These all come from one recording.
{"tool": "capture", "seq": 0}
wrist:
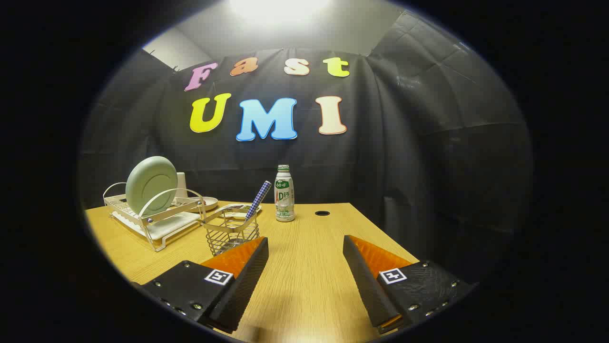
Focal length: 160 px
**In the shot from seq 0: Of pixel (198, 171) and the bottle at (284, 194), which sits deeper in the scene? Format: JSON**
{"value": "pixel (198, 171)"}

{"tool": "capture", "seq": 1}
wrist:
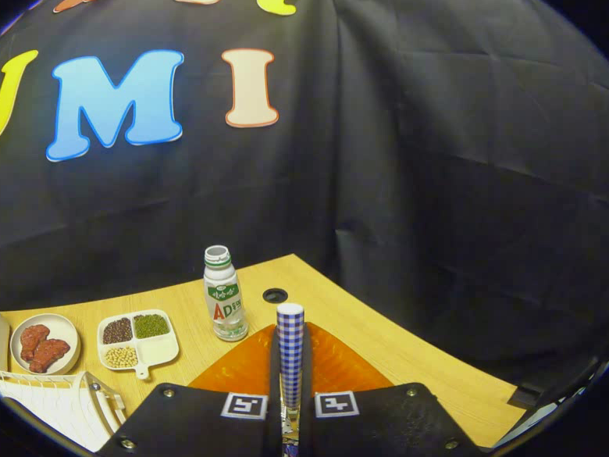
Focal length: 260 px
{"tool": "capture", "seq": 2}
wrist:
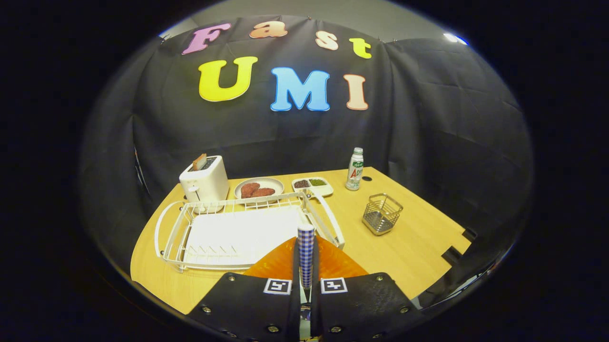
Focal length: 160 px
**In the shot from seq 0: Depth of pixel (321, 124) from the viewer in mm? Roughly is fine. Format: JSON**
{"value_mm": 847}

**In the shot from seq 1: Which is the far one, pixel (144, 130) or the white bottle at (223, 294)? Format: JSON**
{"value": "pixel (144, 130)"}

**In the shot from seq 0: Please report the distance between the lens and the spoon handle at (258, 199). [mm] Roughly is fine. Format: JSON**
{"value_mm": 286}

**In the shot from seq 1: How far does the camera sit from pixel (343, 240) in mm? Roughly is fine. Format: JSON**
{"value_mm": 929}

